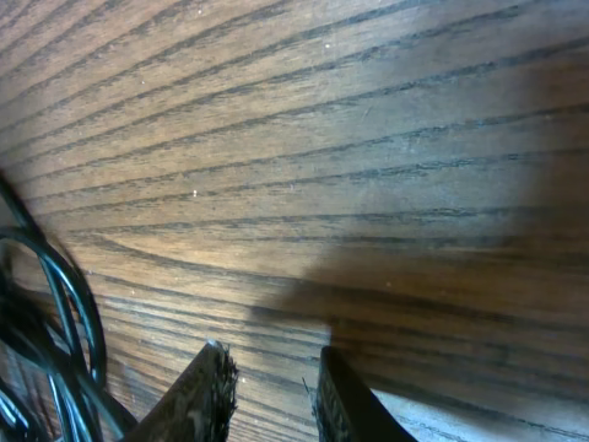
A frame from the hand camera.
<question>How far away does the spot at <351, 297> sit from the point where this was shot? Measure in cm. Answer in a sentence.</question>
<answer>Seen from the camera, the spot at <351, 297> lies at a depth of 9.2cm.</answer>
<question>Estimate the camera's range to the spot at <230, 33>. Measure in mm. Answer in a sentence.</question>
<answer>The spot at <230, 33> appears at a camera distance of 89mm.</answer>
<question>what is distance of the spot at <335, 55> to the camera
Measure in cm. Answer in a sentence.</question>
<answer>The depth of the spot at <335, 55> is 7.9cm.</answer>
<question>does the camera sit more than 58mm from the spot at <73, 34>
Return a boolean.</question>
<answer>True</answer>
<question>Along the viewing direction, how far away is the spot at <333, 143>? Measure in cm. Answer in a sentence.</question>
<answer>The distance from the camera to the spot at <333, 143> is 8.4cm.</answer>
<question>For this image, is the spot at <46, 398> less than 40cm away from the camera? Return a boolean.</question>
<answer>True</answer>
